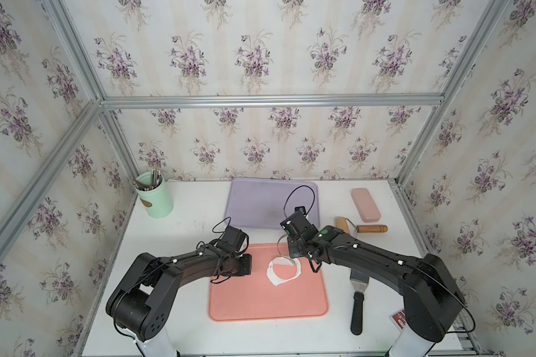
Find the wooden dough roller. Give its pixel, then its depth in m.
(361, 228), 1.039 m
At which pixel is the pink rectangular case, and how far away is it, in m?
(368, 210), 1.108 m
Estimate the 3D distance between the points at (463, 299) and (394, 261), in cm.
13.0
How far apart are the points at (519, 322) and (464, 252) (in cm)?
24.4
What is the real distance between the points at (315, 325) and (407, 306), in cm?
41.2
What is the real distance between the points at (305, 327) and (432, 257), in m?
0.475
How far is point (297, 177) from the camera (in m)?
1.265
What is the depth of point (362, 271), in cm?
56.5
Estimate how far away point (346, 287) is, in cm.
91.5
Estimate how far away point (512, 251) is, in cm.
75.4
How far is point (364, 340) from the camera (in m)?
0.824
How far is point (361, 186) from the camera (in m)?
1.229
